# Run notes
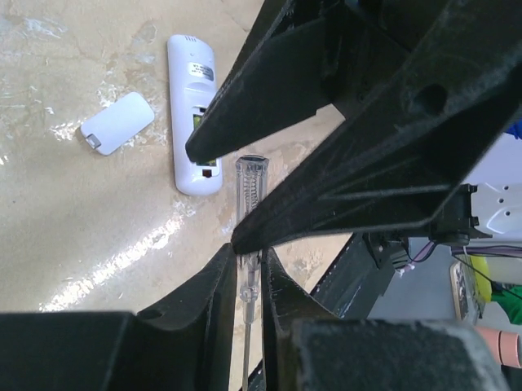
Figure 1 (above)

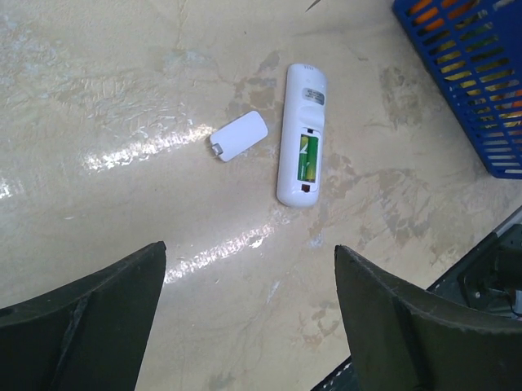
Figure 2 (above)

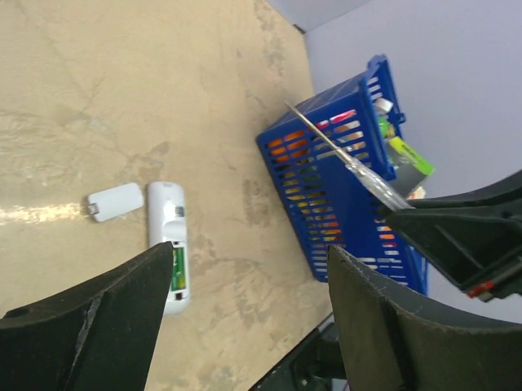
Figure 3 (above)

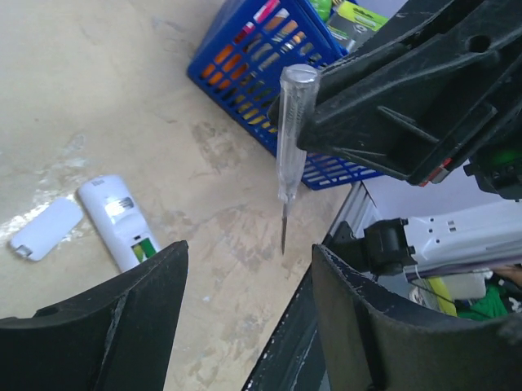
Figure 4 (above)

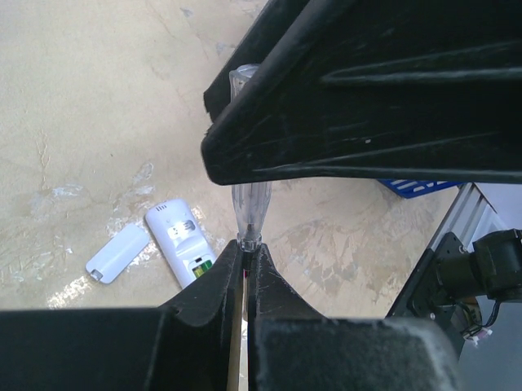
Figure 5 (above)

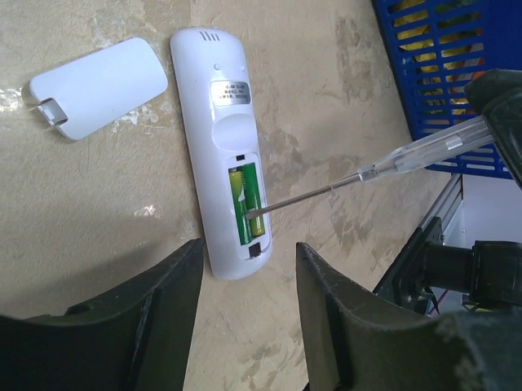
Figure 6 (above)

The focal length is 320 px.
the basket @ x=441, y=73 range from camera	0.350 metres
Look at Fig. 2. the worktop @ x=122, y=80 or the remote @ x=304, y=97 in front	the worktop
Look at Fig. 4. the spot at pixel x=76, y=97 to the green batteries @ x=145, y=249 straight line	0.177 metres
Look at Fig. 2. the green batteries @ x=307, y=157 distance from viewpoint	0.307 metres
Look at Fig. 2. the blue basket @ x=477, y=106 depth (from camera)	0.433 metres
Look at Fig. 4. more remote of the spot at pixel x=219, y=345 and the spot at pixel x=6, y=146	the spot at pixel x=219, y=345
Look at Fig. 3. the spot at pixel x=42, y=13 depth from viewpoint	0.285 metres
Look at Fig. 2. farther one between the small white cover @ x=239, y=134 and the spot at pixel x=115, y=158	the small white cover @ x=239, y=134
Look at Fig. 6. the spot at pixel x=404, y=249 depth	0.449 metres
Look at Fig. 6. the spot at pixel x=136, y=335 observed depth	0.070 metres
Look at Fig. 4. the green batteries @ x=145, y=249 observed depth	0.316 metres
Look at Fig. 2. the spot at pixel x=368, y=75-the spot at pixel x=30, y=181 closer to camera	the spot at pixel x=30, y=181
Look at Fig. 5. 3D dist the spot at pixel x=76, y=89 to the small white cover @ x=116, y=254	0.189 metres
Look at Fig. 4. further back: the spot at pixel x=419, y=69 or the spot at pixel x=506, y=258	the spot at pixel x=506, y=258
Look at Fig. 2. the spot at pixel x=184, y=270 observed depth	0.266 metres
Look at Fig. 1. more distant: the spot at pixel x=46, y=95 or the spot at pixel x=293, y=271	the spot at pixel x=293, y=271
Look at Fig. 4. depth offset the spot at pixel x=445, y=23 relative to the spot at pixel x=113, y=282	0.039 metres
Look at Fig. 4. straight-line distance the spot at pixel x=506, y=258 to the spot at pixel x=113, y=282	0.832 metres
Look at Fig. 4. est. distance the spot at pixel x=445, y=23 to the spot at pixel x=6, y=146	0.331 metres
